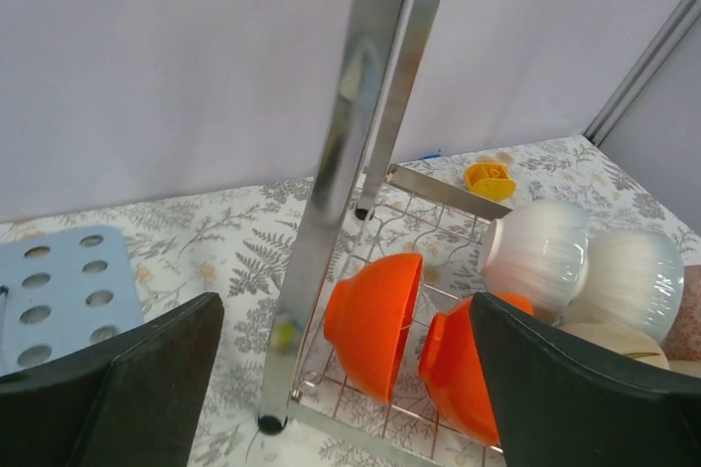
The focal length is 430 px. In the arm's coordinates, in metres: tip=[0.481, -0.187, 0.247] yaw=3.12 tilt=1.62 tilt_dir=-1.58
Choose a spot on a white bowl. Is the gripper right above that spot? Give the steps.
White bowl: pixel (535, 240)
Where the gripper would land: below the picture
Offset right in the picture ≈ 0.169 m
Offset up in the picture ≈ 0.146 m
Picture right, in the arm's axes = (cos(yaw), sin(yaw)) = (cos(3.12), sin(3.12)) = (-1.000, 0.022)
Picture up, in the arm's axes = (-sin(yaw), cos(yaw)) = (-0.022, -1.000)
Move = offset right · picture right + offset up · picture up = 0.169 · (-1.000, 0.022) + 0.146 · (-0.022, -1.000) = (-0.172, -0.142) m
Goal = tip + move = (0.481, -0.187) + (-0.172, -0.142) = (0.309, -0.329) m
Distance to move = √((-0.172)² + (-0.142)²) = 0.223 m
Lined up (within 0.02 m)? 0.223 ≥ 0.02, so no
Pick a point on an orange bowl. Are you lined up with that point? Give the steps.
Orange bowl: pixel (374, 297)
Where the gripper would land: below the picture
Offset right in the picture ≈ 0.036 m
Offset up in the picture ≈ 0.078 m
Picture right, in the arm's axes = (cos(yaw), sin(yaw)) = (cos(3.12), sin(3.12)) = (-1.000, 0.022)
Picture up, in the arm's axes = (-sin(yaw), cos(yaw)) = (-0.022, -1.000)
Move = offset right · picture right + offset up · picture up = 0.036 · (-1.000, 0.022) + 0.078 · (-0.022, -1.000) = (-0.038, -0.077) m
Goal = tip + move = (0.481, -0.187) + (-0.038, -0.077) = (0.443, -0.264) m
Distance to move = √((-0.038)² + (-0.077)²) = 0.086 m
Lined up (within 0.02 m)? 0.086 ≥ 0.02, so no
